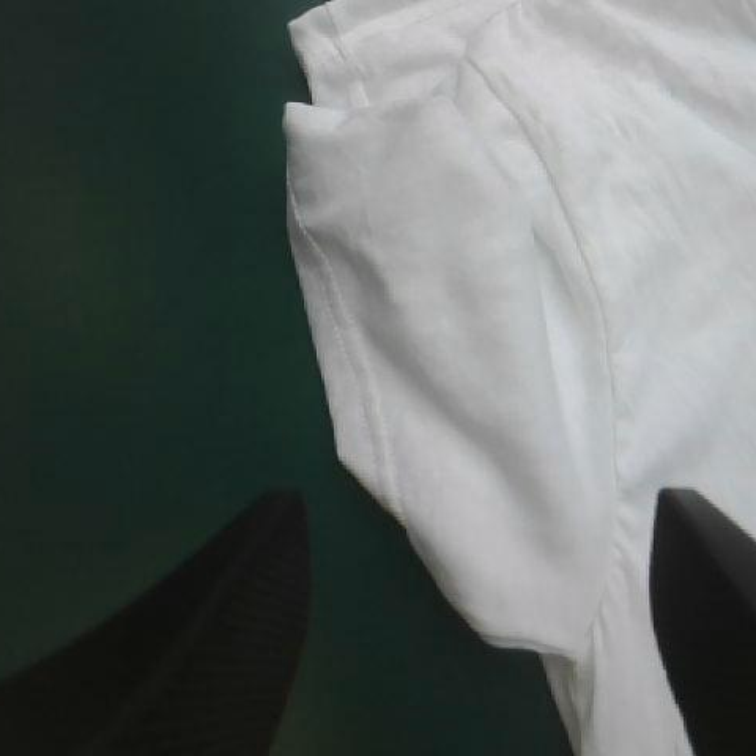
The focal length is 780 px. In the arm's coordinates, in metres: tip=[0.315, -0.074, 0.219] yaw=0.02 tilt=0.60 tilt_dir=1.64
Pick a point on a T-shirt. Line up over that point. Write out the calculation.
T-shirt: at (626, 248)
Where the gripper would land: (498, 535)
Offset right in the image ≈ 0.045 m
Offset up in the image ≈ 0.092 m
Image right, in the arm's axes = (cos(yaw), sin(yaw)) = (cos(0.02), sin(0.02)) = (1.000, 0.020)
Image up, in the arm's axes = (-sin(yaw), cos(yaw)) = (-0.020, 1.000)
Move = offset right · image right + offset up · image up = 0.045 · (1.000, 0.020) + 0.092 · (-0.020, 1.000) = (0.043, 0.093) m
Goal = tip + move = (0.315, -0.074) + (0.043, 0.093) = (0.358, 0.019) m
Distance to move = √(0.043² + 0.093²) = 0.102 m
Lined up already (within 0.02 m)? 0.102 ≥ 0.02, so no
